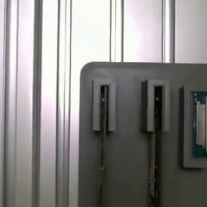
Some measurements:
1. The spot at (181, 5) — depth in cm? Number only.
25.0
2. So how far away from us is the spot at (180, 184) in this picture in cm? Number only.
23.5
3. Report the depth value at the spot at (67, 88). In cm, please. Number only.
24.3
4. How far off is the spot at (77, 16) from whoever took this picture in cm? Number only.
24.6
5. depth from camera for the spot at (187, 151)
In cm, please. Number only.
22.7
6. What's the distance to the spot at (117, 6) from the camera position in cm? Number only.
25.0
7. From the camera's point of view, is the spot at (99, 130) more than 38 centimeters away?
No
